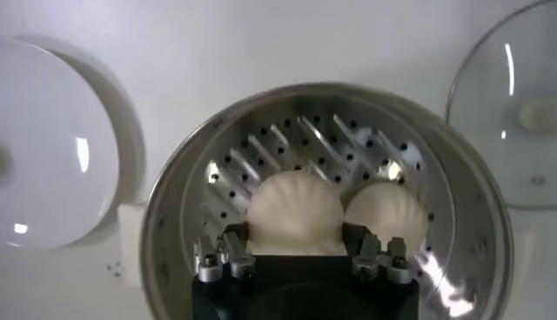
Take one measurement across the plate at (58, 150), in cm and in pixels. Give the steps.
Physical size ≈ 29.7 cm
Edge pixels: (59, 58), (59, 245)
Apparent size = 245 - 58 = 187 px
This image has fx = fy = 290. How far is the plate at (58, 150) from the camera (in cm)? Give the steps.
Depth = focal length × physical size / apparent size = 290 × 29.7 / 187 = 46.1 cm
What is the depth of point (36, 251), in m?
0.490
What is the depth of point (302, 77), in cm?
40.9
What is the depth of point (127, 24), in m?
0.407
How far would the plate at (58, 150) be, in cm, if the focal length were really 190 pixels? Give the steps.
Depth = focal length × physical size / apparent size = 190 × 29.7 / 187 = 30.2 cm
